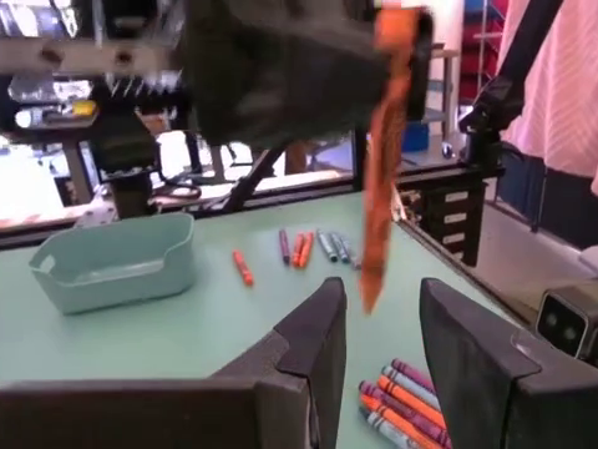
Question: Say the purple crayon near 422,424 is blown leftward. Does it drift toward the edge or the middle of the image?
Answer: the middle

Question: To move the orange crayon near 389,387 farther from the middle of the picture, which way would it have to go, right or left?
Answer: right

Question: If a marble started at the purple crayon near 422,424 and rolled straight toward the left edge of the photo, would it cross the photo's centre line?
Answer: yes

